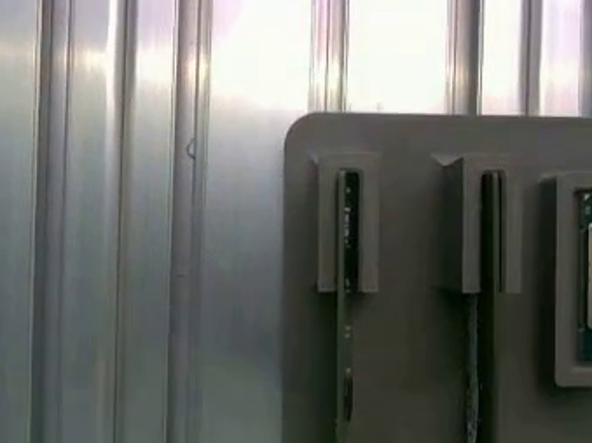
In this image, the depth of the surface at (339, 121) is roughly 7.8 in.
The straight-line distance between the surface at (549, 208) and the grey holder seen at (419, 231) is 1.4 in.
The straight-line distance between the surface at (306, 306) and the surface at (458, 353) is 1.8 in.
